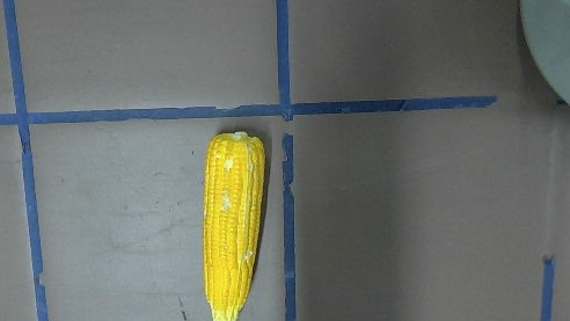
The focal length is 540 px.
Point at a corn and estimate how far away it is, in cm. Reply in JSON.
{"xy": [234, 169], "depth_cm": 43.7}
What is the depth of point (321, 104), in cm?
47.3
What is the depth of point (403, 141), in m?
0.476
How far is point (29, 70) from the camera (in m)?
0.476
